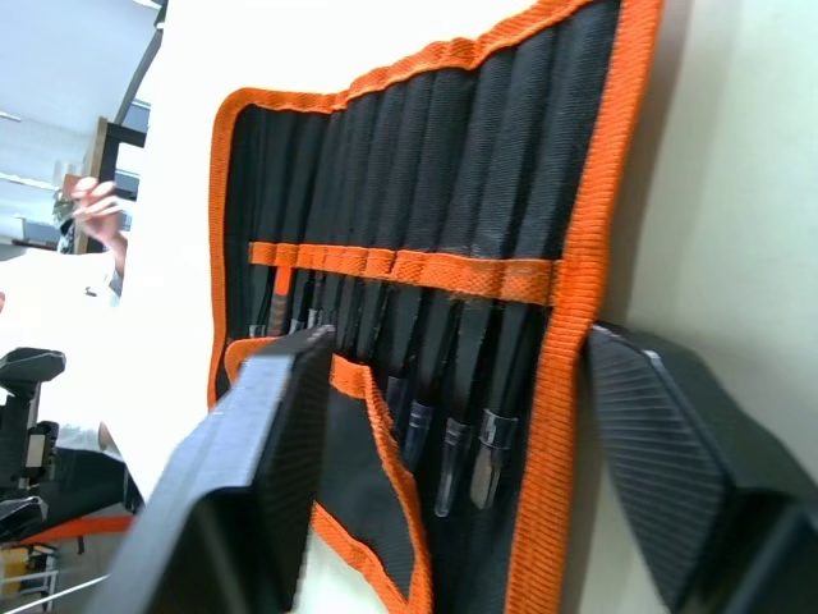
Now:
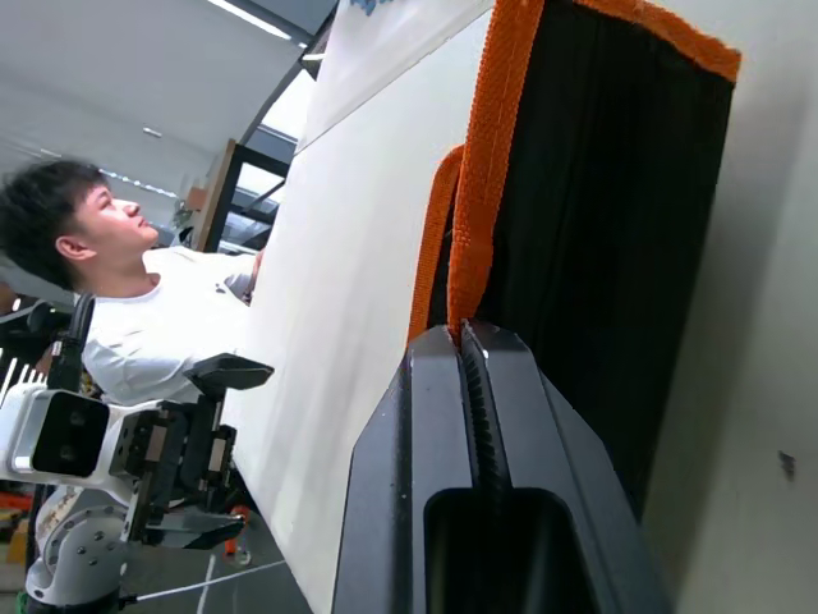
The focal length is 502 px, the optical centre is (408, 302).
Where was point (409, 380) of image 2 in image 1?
on the gripper
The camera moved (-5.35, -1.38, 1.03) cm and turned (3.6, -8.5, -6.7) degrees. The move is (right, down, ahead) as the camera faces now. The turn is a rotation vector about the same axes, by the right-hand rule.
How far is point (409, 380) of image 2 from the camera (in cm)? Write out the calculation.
Match in image 1: it moves with the camera, so can't triangulate
Depth ≈ 7.2 cm
